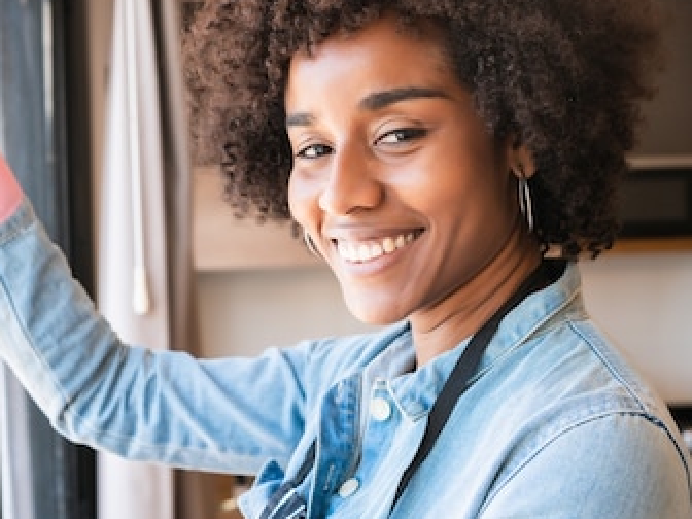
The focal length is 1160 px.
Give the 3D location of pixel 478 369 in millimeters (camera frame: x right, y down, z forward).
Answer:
(108, 90, 955)

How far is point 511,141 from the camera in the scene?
996 millimetres

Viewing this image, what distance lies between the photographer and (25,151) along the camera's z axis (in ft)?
6.59

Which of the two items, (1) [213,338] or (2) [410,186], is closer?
(2) [410,186]

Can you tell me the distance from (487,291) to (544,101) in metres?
0.17

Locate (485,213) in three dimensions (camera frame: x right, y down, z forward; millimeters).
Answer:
(115, -39, 973)

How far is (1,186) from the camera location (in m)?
1.05

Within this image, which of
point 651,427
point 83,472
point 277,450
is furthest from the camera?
point 83,472

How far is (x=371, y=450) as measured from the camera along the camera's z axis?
3.38 feet

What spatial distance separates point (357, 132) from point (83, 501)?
1.65 m

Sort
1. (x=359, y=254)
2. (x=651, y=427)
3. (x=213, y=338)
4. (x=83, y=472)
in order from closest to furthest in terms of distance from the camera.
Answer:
(x=651, y=427) < (x=359, y=254) < (x=83, y=472) < (x=213, y=338)

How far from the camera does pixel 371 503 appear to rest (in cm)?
98

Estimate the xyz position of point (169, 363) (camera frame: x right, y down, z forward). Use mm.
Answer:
(-185, 109, 1204)

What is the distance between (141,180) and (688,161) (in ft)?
10.00

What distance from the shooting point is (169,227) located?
224 centimetres

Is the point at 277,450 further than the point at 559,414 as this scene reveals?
Yes

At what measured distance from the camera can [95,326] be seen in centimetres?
115

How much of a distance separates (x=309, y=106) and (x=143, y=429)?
1.35 ft

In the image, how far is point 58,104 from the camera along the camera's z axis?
2.39 meters

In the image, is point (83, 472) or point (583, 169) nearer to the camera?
point (583, 169)

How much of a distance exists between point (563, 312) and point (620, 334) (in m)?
4.18

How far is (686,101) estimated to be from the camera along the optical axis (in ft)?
16.4

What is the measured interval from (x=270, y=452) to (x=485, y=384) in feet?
1.15
